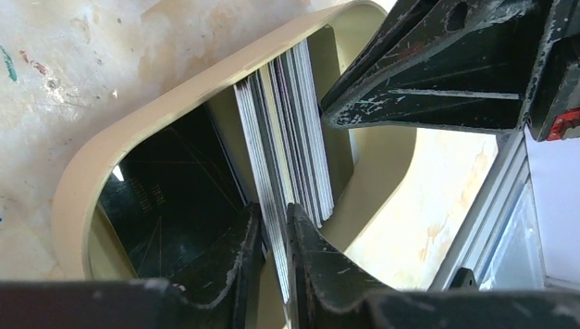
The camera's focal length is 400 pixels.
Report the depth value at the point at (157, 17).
In this image, the depth of the point at (157, 17) is roughly 162 mm.

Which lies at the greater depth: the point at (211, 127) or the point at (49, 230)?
Comparing how far the point at (211, 127) and the point at (49, 230) are from the camera, the farther is the point at (211, 127).

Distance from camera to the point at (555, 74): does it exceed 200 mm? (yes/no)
No

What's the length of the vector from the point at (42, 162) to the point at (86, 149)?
The 3D distance between the point at (42, 162) and the point at (86, 149) comes to 22 mm.

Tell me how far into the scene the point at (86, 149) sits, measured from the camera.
Looking through the camera, the point at (86, 149) is about 128 mm away.

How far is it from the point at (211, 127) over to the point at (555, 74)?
The point at (211, 127) and the point at (555, 74) sit about 126 mm from each other.

